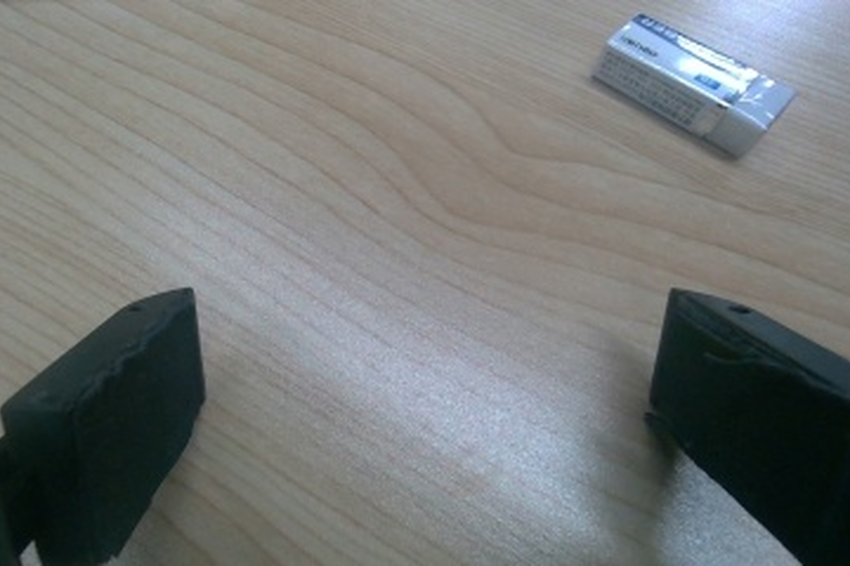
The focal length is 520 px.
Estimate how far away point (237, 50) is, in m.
0.15
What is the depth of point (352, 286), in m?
0.11
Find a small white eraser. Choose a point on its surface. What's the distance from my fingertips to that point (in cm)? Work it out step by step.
Where the fingertips would meet: at (422, 312), depth ≈ 11.2 cm
Small white eraser: at (676, 76), depth ≈ 12.5 cm
Forward = object depth - fingertip depth = 12.5 - 11.2 = 1.3 cm
Right of the fingertips ≈ 6.3 cm
Down from the fingertips ≈ -5.7 cm
Distance = √(forward² + right² + down²) = √(1.3² + 6.3² + (-5.7)²) = 8.6 cm
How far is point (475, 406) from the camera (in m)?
0.10
